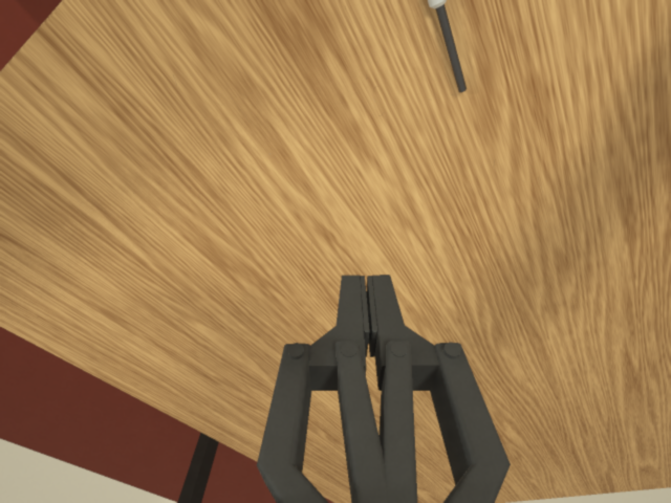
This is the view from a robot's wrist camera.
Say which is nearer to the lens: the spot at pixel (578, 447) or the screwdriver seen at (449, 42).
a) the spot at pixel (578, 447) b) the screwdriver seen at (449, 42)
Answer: b)
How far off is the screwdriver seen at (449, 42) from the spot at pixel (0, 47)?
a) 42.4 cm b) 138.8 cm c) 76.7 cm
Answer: b)
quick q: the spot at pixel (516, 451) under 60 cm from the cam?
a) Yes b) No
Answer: b)
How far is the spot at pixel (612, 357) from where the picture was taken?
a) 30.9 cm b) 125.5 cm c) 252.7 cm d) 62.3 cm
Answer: d)
